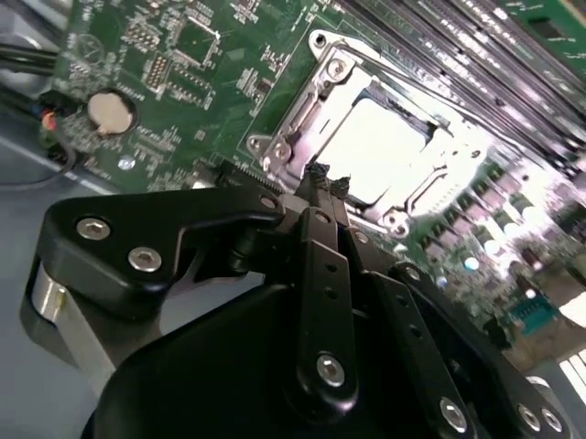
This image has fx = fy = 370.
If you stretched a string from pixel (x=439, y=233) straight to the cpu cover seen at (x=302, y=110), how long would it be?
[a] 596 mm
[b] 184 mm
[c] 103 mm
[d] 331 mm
c

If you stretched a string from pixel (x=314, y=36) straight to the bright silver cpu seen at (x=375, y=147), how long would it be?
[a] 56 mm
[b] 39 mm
a

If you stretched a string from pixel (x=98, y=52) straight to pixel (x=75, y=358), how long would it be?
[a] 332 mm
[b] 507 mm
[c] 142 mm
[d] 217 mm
c

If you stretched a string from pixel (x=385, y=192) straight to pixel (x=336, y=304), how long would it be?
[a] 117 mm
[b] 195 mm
a

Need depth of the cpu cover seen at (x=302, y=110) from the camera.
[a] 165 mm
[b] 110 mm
a

